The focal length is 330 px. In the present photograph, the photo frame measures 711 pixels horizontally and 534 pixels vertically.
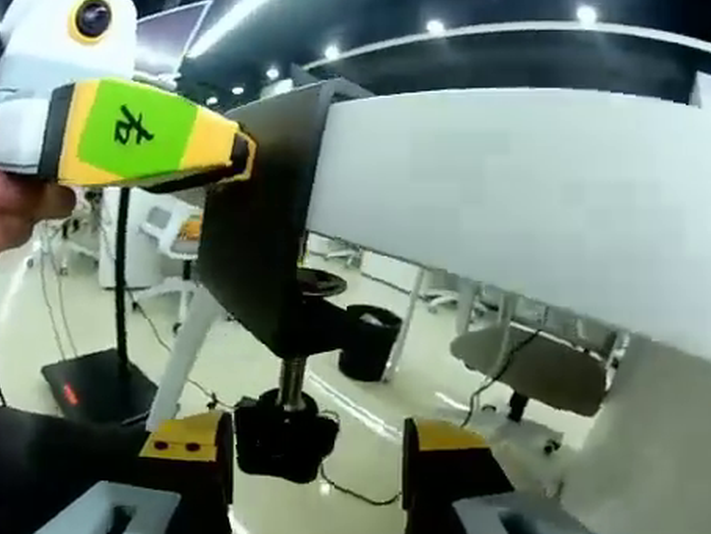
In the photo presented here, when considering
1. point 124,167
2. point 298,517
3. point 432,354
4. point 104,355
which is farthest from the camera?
point 432,354

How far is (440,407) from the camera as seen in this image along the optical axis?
1297mm

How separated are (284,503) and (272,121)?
2.920ft

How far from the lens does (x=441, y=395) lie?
55.32 inches

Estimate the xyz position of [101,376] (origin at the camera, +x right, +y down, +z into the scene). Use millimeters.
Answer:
(-806, 364, 794)

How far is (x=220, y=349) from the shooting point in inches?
54.70

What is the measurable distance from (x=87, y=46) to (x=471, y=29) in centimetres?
363.5

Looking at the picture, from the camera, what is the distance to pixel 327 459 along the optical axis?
87.7 centimetres

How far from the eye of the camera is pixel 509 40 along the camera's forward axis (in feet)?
8.408

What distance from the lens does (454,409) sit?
1.288 m

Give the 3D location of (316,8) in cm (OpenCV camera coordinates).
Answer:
(-36.2, -287.3, 285.4)

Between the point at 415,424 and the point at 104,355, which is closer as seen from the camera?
the point at 415,424

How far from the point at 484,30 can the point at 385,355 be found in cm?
314.9

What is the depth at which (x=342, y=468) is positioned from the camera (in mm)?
846

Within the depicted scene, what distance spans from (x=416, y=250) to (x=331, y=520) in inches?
34.33

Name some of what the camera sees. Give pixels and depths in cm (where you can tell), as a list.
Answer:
- black clamp fixture (262, 248): 6.7 cm
- white counter (545, 193)
- black knob (283, 437): 9.8 cm

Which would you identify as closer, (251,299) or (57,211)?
(251,299)

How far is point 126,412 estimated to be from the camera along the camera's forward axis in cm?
70.1
